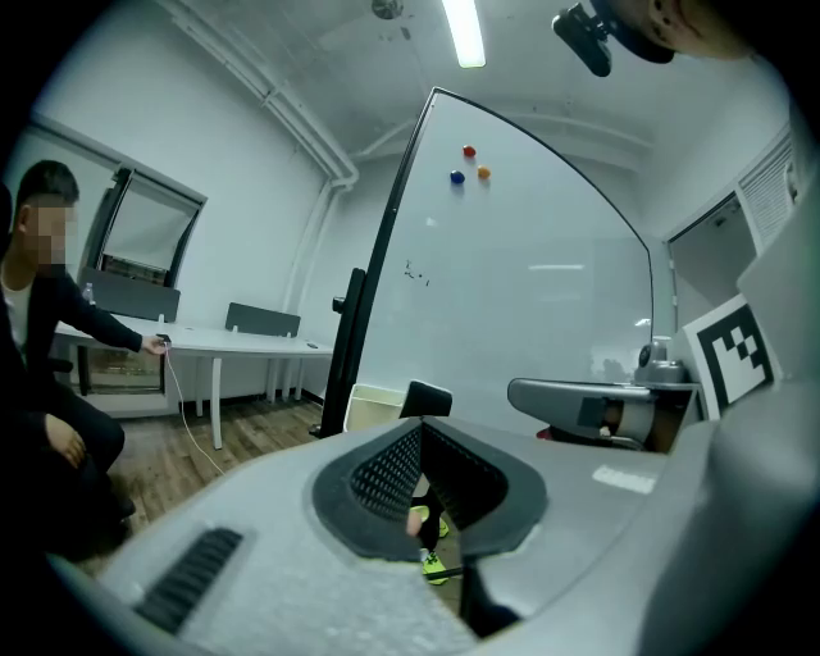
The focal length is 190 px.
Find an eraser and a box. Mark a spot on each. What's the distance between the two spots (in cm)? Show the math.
Eraser: pixel (427, 400), depth ≈ 21.3 cm
Box: pixel (370, 408), depth ≈ 23.3 cm
Difference across the image ≈ 7.3 cm
Depth difference = 23.3 - 21.3 = 2.0 cm
Straight-line distance = sqrt(difference across the image^2 + depth difference^2) = sqrt(7.3^2 + 2.0^2) = 7.6 cm
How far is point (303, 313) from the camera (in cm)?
217.5
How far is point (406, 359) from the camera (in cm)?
29.4
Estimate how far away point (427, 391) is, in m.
0.216
